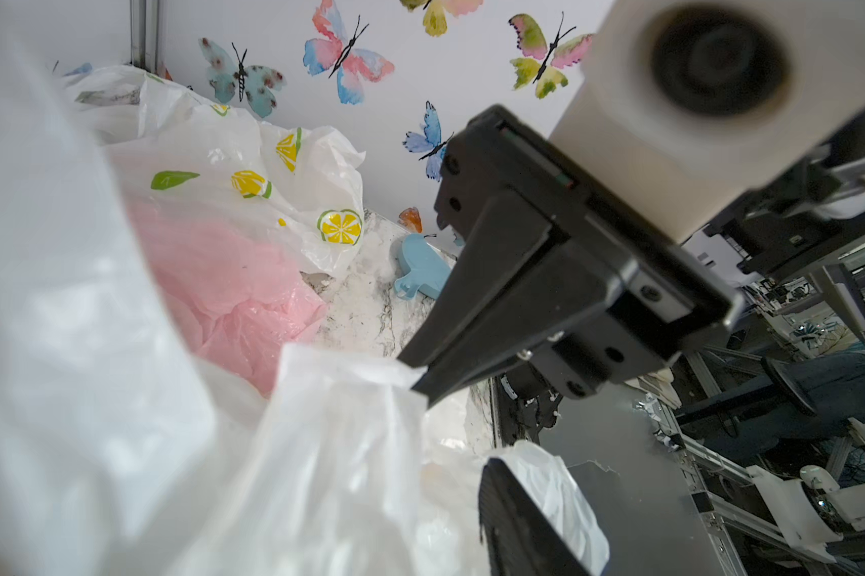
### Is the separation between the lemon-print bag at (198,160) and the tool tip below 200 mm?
No.

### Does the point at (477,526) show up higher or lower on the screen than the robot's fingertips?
Lower.

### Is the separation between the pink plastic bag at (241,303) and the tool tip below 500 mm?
Yes.

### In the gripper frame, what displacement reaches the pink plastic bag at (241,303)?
Left: 134 mm, down: 71 mm, forward: 204 mm.

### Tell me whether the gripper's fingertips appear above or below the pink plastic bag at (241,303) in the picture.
Below.

